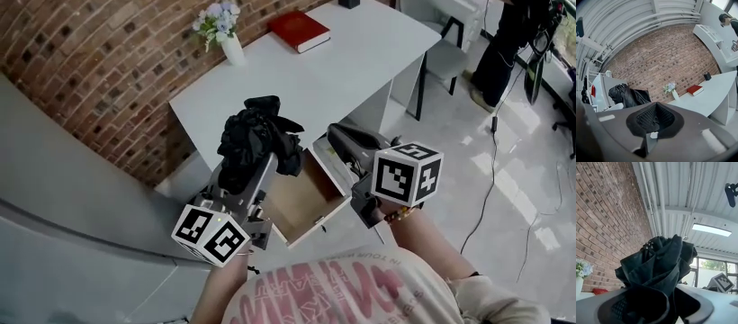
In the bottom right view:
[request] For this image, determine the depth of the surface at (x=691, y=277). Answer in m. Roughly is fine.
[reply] 2.89 m
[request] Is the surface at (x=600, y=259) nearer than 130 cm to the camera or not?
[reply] Yes
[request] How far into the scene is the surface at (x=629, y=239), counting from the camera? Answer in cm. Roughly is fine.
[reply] 120 cm
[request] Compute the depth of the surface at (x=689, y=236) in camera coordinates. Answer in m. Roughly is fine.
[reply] 2.71 m
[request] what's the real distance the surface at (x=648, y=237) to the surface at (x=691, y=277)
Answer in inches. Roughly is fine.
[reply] 105 in
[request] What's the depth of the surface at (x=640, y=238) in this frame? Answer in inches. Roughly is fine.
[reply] 65 in
